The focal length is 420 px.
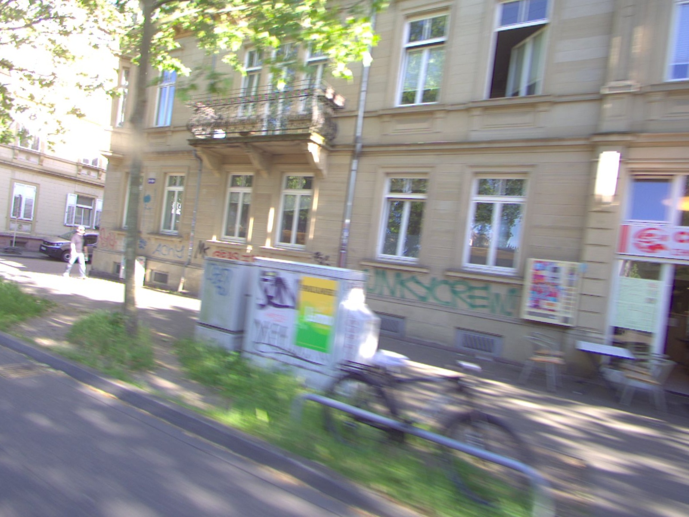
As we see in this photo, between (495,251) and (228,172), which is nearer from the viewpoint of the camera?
(495,251)

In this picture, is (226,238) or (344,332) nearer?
(344,332)

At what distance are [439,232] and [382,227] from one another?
147 centimetres

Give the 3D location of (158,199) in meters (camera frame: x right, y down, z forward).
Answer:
(-6.17, -1.89, 13.79)

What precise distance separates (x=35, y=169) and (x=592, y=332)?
90.8 feet

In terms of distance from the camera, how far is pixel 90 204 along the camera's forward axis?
26.6m

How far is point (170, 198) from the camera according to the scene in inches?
560

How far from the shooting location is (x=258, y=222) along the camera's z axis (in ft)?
37.8

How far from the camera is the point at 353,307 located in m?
5.00

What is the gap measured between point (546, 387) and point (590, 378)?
1047 mm

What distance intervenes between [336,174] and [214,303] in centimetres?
532

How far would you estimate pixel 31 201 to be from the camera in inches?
924

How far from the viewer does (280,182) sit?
11314mm

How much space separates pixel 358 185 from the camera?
10276mm

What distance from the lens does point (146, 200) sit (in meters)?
14.1

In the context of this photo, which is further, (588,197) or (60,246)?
(60,246)

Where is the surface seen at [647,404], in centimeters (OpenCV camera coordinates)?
(470, 218, 683)

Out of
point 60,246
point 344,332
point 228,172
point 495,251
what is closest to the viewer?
point 344,332

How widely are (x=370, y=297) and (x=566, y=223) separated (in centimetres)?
417

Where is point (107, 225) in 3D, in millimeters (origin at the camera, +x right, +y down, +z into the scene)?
(-8643, -1169, 15058)

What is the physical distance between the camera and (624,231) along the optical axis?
7692mm

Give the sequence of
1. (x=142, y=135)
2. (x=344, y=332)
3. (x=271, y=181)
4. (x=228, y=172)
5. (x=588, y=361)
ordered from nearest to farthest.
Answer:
(x=344, y=332) → (x=142, y=135) → (x=588, y=361) → (x=271, y=181) → (x=228, y=172)

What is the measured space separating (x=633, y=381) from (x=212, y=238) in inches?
405
